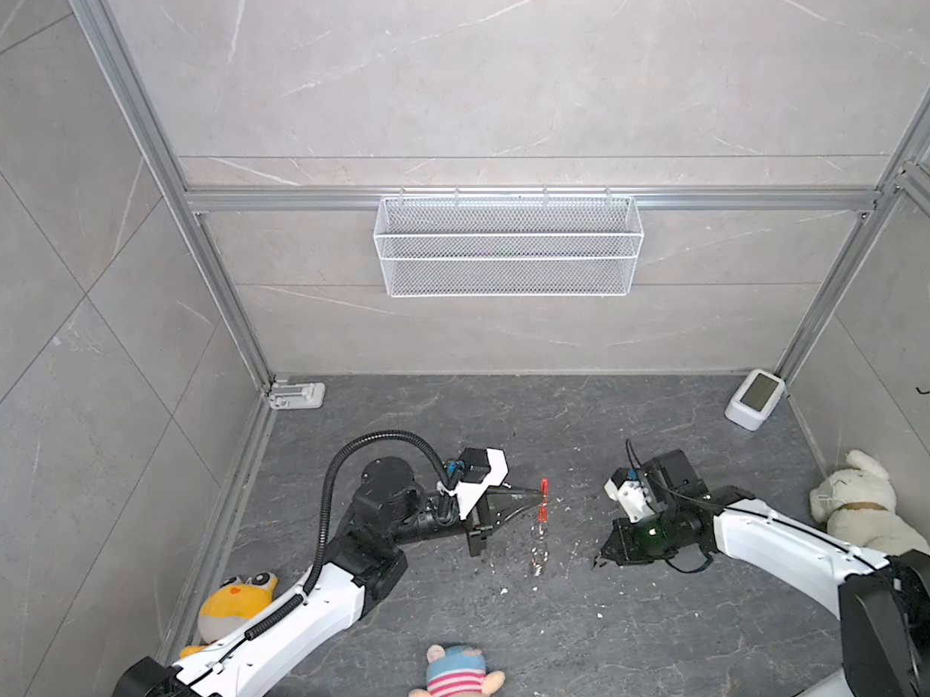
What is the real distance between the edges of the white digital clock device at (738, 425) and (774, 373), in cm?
16.2
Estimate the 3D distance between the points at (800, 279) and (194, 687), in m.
1.173
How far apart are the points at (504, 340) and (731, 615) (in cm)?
68.9
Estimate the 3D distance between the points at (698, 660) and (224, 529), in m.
0.853
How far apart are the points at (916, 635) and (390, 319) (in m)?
0.998
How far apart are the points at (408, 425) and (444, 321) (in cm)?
23.4
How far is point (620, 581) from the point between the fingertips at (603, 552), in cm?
7.2
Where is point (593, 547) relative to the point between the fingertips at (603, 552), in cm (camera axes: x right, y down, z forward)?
-0.5, 0.8, 7.2
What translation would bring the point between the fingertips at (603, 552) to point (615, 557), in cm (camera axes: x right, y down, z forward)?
0.0, -1.5, -9.2
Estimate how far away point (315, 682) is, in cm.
82.4
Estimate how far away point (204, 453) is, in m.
1.026
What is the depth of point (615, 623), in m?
0.882
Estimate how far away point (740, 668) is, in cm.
83.9
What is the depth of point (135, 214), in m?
0.840
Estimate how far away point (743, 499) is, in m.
0.654
